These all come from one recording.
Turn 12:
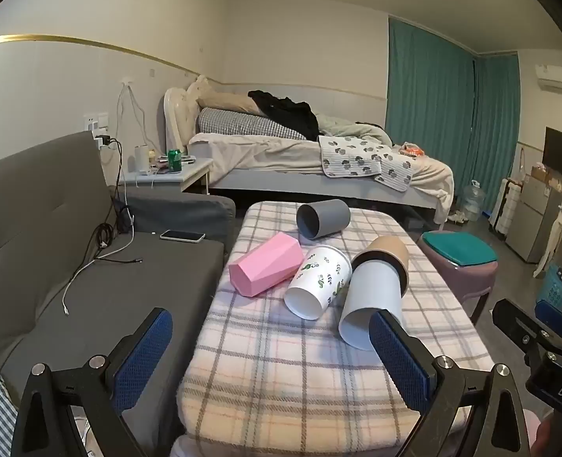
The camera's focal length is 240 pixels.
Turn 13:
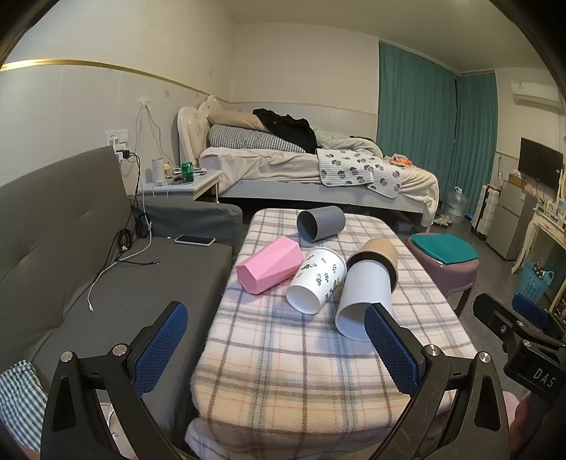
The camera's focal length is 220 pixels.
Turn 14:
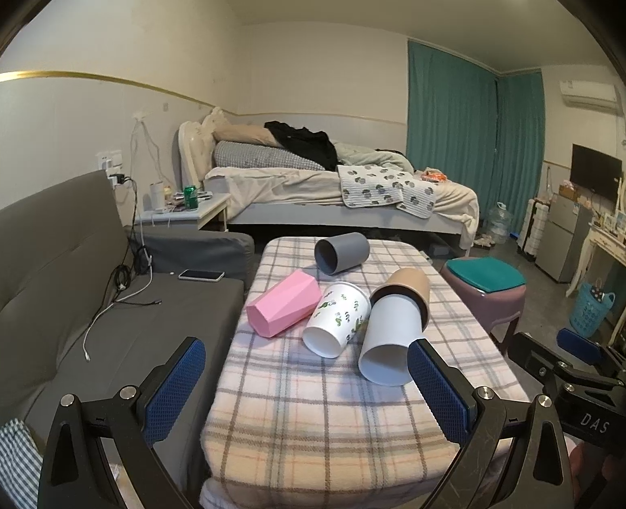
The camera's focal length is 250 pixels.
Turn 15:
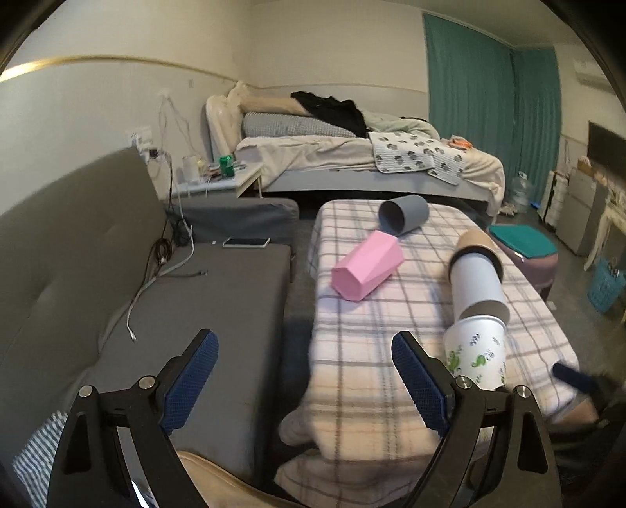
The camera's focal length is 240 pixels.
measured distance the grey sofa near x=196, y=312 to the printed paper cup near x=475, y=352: 59.7 cm.
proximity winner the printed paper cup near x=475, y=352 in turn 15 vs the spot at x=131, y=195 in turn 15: The printed paper cup near x=475, y=352 in turn 15.
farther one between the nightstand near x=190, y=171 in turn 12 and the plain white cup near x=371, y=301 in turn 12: The nightstand.
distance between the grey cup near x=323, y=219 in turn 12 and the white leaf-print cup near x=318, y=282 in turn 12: 20.0 cm.
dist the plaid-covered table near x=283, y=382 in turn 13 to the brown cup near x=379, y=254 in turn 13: 21.3 cm.
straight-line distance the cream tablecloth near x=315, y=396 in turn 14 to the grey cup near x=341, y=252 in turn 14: 28.1 cm.
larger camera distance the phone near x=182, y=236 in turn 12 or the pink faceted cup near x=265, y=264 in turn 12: The phone.
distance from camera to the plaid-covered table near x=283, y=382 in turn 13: 19.9 cm.
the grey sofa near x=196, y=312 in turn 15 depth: 57.3 cm.
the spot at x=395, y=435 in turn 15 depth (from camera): 16.0 cm.
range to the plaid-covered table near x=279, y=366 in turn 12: 22.3 cm.
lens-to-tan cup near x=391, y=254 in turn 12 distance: 28.7 cm.
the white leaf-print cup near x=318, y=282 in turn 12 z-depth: 27.5 cm.
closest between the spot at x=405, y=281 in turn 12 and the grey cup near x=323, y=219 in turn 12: The spot at x=405, y=281 in turn 12.
